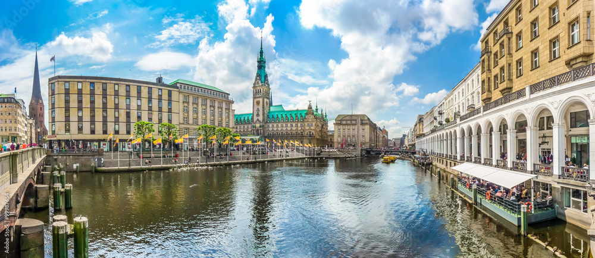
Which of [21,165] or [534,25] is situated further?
[534,25]

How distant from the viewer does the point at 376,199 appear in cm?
3619

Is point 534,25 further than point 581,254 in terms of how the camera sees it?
Yes

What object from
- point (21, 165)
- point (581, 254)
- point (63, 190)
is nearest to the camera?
point (581, 254)

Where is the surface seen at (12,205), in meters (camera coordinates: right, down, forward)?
(-14.43, 3.88, 15.20)

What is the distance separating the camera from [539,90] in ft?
78.2

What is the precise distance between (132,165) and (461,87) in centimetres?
7887

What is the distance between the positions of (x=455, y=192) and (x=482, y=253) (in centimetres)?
2245

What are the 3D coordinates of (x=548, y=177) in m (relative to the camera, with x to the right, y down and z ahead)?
(19.01, 3.70, 22.78)

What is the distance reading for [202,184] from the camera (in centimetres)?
4678

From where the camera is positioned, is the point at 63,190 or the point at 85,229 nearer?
the point at 85,229

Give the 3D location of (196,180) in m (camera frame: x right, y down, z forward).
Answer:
(-17.39, 8.77, 51.50)

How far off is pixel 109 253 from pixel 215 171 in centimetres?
4773

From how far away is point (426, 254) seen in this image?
1872 centimetres

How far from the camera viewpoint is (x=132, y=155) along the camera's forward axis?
252ft

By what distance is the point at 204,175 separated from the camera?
58719 millimetres

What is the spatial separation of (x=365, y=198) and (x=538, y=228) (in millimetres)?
18192

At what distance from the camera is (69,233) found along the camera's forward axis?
2141 cm

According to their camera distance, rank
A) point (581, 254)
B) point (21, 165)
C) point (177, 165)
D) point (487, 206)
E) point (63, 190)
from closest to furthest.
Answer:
point (581, 254)
point (21, 165)
point (487, 206)
point (63, 190)
point (177, 165)

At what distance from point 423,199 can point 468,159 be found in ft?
50.3

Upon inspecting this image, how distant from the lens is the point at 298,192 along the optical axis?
135 feet

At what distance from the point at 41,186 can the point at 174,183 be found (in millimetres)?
18389

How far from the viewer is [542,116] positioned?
31.0 meters
